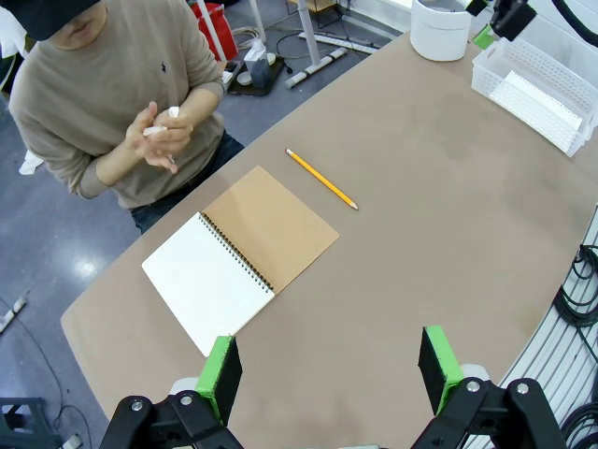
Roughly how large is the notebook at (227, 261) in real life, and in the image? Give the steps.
Physical span ≈ 27.8 cm
Edges: (173, 312), (296, 198)
Span in pixels = √((296 - 173)² + (312 - 198)²) = 168 px
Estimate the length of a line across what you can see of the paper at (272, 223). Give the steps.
Physical span ≈ 12.9 cm
Edges: (241, 251), (299, 200)
Span in pixels = √((299 - 241)² + (251 - 200)²) = 77 px
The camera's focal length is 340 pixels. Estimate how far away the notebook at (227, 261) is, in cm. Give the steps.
Distance = focal length × physical span / span in pixels = 340 × 27.8 / 168 = 56.3 cm
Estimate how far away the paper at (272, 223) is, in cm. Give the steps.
Distance = focal length × physical span / span in pixels = 340 × 12.9 / 77 = 57.0 cm
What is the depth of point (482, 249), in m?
0.480
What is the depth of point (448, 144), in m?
0.573
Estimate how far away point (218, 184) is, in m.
0.611
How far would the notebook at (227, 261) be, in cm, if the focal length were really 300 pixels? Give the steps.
Distance = focal length × physical span / span in pixels = 300 × 27.8 / 168 = 49.6 cm
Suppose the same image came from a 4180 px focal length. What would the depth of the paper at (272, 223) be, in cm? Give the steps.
Distance = focal length × physical span / span in pixels = 4180 × 12.9 / 77 = 700.3 cm
